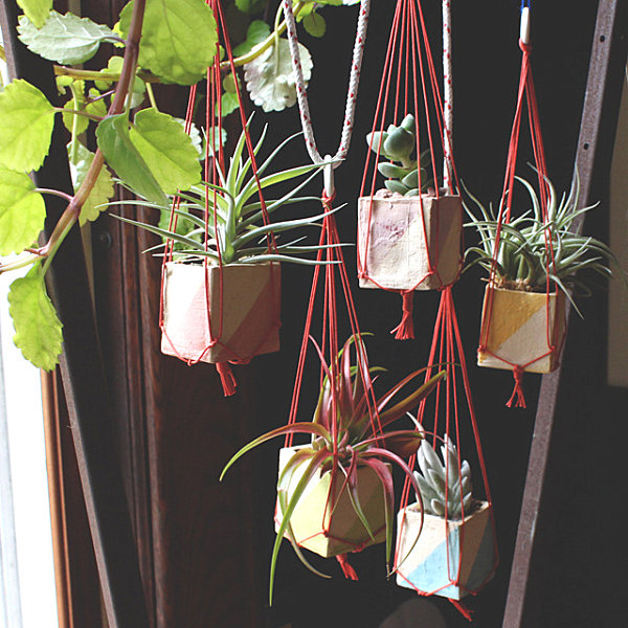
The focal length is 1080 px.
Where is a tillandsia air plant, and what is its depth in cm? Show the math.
Pixel: (346, 439)
Opposite edges: (271, 600), (420, 369)
Apparent size = sqrt((420 - 271)^2 + (600 - 369)^2) = 275 px
Real size ≈ 15.4 cm
Depth = focal length * real size / apparent size = 1080 * 15.4 / 275 = 60.5 cm
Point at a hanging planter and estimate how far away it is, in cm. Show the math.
Pixel: (233, 267)
Opposite edges: (202, 361), (265, 131)
Apparent size = sqrt((265 - 202)^2 + (361 - 131)^2) = 238 px
Real size ≈ 11.6 cm
Depth = focal length * real size / apparent size = 1080 * 11.6 / 238 = 52.6 cm
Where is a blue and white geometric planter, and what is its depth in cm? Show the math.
Pixel: (445, 552)
Opposite edges: (396, 554), (494, 550)
Apparent size = sqrt((494 - 396)^2 + (554 - 550)^2) = 98 px
Real size ≈ 5.8 cm
Depth = focal length * real size / apparent size = 1080 * 5.8 / 98 = 63.9 cm
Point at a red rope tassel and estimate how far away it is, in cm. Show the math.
Pixel: (406, 318)
Opposite edges: (403, 339), (409, 290)
Apparent size = sqrt((409 - 403)^2 + (339 - 290)^2) = 49 px
Real size ≈ 2.8 cm
Depth = focal length * real size / apparent size = 1080 * 2.8 / 49 = 61.7 cm
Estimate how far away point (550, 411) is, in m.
0.675
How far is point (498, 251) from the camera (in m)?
0.637
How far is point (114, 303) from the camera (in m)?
0.830
